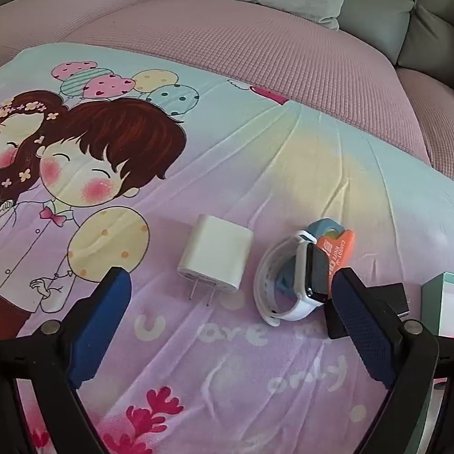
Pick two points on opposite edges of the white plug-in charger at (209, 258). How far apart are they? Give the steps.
Real size ≈ 4.1 cm
Opposite edges: (184, 250), (244, 270)
Size in the image = √((244 − 184)² + (270 − 250)²) = 63 px
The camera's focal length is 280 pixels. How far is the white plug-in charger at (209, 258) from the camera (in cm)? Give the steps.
Distance from the camera = focal length × real size / size in the image = 280 × 4.1 / 63 = 18.2 cm
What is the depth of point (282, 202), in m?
0.23
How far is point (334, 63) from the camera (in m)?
0.45
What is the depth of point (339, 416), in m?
0.14
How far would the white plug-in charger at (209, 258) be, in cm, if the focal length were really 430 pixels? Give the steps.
Distance from the camera = focal length × real size / size in the image = 430 × 4.1 / 63 = 28.0 cm
